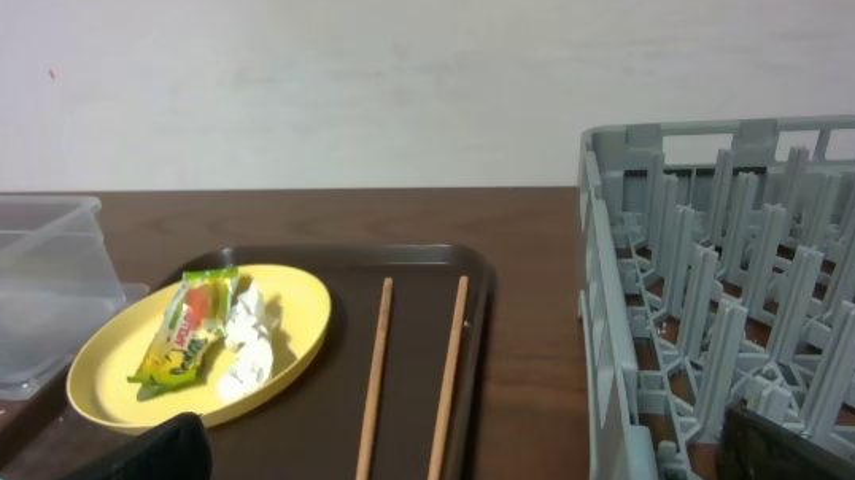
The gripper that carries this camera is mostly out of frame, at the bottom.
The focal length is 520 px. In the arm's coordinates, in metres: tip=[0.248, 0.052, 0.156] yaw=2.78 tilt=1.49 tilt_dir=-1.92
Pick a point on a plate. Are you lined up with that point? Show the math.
Plate: pixel (102, 394)
Spot straight below the gripper: below the image
Offset right in the image ≈ -0.264 m
Offset up in the image ≈ 0.198 m
Image right, in the arm's axes = (cos(yaw), sin(yaw)) = (cos(2.78), sin(2.78)) = (-0.935, 0.354)
Image up, in the arm's axes = (-sin(yaw), cos(yaw)) = (-0.354, -0.935)
Move = offset right × image right + offset up × image up = -0.264 × (-0.935, 0.354) + 0.198 × (-0.354, -0.935) = (0.177, -0.279) m
New position = tip + move = (0.248, 0.052) + (0.177, -0.279) = (0.425, -0.227) m
Length of the move = √(0.177² + (-0.279)²) = 0.330 m
Lined up (within 0.02 m)? 0.330 ≥ 0.02, so no
